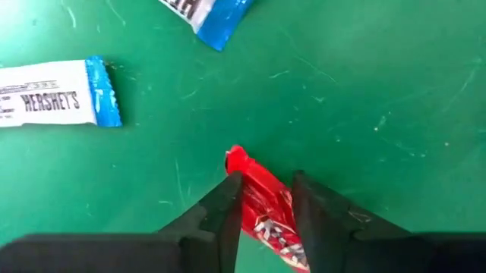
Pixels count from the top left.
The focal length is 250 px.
Tell me the distance from the viewpoint to the glossy red bar at x=266, y=212. (in centimetres) Round it. Tell me briefly.
Answer:
Close to 11 cm.
